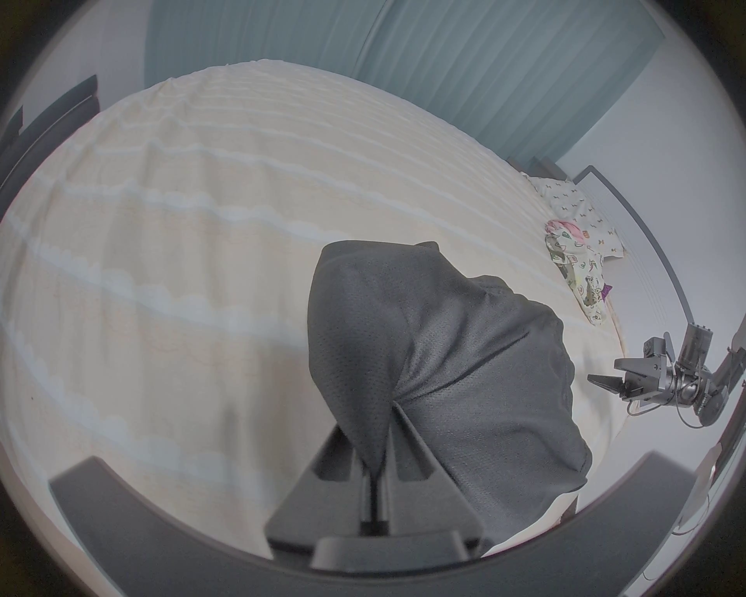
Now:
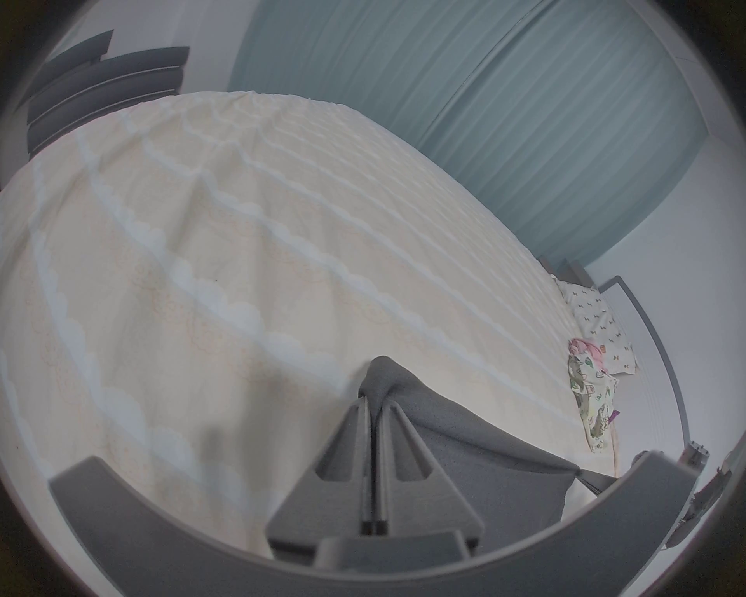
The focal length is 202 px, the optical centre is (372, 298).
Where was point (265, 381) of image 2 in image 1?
[222, 233]
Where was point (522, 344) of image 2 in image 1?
[481, 212]
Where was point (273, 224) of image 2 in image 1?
[214, 152]
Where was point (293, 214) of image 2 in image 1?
[229, 142]
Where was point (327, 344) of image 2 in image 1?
[268, 205]
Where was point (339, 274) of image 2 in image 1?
[274, 166]
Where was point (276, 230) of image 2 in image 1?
[218, 154]
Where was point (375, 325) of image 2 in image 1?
[310, 191]
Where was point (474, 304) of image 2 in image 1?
[417, 178]
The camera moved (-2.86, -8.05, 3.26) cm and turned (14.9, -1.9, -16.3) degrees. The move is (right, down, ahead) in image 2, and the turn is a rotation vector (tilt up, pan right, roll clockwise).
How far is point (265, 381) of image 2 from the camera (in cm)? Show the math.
In image 1: (222, 233)
Lens distortion: too large to triangulate
Depth by eye ≈ 9.2 cm
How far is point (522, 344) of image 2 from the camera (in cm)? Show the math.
In image 1: (481, 212)
Lens distortion: too large to triangulate
Depth by eye ≈ 27.5 cm
